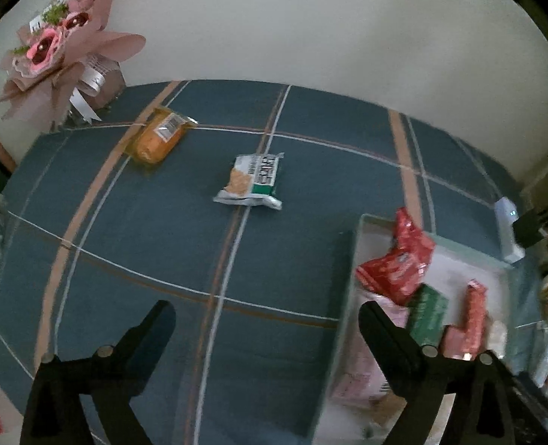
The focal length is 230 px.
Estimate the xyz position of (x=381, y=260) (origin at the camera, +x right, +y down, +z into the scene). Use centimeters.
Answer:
(9.7, 3.3, 18.9)

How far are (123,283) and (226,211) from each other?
141mm

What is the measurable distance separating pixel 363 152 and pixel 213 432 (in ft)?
1.255

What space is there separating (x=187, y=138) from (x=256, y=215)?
0.164 meters

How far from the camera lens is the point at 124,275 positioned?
20.7cm

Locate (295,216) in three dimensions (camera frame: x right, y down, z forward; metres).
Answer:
(0.024, -0.006, 0.249)

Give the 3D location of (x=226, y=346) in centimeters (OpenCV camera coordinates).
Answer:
(-4.3, 11.1, 18.5)

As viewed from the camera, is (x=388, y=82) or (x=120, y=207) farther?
(x=388, y=82)

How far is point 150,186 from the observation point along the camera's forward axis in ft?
0.857

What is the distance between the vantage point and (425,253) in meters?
0.200

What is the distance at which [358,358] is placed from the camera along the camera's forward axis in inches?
6.11

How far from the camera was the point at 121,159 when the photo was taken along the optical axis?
28.3 centimetres

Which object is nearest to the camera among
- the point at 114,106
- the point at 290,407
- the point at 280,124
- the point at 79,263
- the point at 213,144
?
the point at 290,407

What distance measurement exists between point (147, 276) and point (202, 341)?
0.089 m

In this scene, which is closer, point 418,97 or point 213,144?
point 213,144

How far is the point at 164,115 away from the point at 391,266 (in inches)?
12.36

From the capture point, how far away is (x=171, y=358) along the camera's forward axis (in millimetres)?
174

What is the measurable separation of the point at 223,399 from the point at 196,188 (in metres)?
0.229

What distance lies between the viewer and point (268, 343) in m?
0.188

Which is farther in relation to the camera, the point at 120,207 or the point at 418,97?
the point at 418,97

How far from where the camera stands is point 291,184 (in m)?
0.269

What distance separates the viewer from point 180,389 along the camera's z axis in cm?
16.0

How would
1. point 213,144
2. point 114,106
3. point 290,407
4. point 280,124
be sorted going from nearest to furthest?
point 290,407 → point 213,144 → point 280,124 → point 114,106
